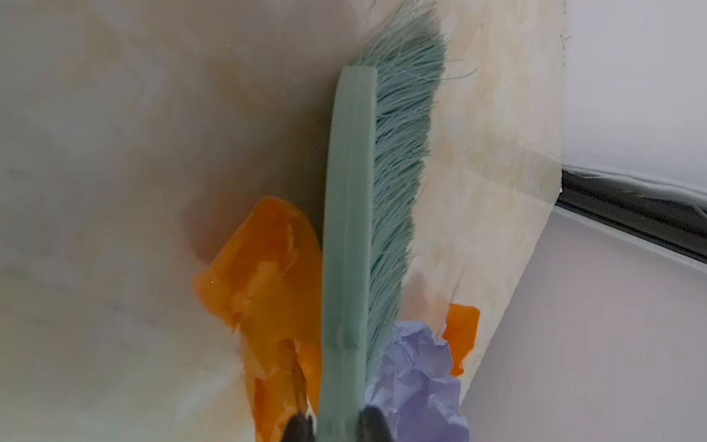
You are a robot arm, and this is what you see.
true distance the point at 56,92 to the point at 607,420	52.6 centimeters
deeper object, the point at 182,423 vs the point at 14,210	The point at 182,423
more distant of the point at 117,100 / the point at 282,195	The point at 282,195
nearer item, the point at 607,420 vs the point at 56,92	The point at 56,92
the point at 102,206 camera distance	9.7 centimeters
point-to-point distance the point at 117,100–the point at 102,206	2.1 centimeters
